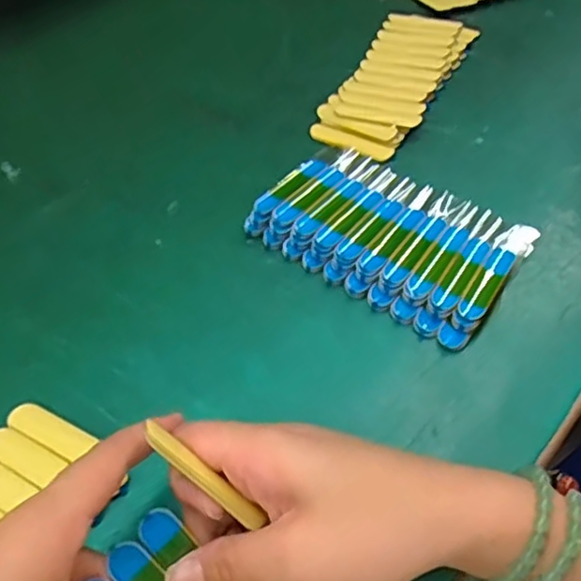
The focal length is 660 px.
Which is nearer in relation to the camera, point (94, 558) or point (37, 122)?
point (94, 558)

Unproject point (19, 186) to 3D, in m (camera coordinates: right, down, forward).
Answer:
(-0.182, -0.071, 0.457)

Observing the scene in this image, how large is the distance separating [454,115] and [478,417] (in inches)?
9.57

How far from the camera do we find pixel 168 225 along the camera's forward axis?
1.397ft

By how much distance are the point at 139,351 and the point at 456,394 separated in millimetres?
172

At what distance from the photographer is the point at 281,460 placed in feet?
0.811

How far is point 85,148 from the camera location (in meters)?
0.476

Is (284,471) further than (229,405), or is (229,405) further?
(229,405)

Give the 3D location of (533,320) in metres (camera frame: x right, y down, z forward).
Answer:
(0.137, 0.017, 0.362)

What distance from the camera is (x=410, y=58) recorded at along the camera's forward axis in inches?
19.91

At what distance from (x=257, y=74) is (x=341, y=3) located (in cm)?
12.5

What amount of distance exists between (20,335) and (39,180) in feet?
0.422

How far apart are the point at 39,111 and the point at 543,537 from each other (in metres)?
0.446

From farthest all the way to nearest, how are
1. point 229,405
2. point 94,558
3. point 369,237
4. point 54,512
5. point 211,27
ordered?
point 211,27, point 369,237, point 229,405, point 94,558, point 54,512

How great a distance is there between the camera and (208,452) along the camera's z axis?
264 mm

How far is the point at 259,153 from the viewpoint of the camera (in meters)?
0.466

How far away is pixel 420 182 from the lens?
1.399 feet

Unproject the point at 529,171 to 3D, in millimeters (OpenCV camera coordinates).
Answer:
(162, -80, 431)

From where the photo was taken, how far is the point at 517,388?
34.1cm

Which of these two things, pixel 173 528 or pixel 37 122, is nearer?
pixel 173 528

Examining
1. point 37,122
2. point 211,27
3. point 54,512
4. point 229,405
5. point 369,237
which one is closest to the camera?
point 54,512

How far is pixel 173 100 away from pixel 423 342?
11.02 inches

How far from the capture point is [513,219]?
400mm
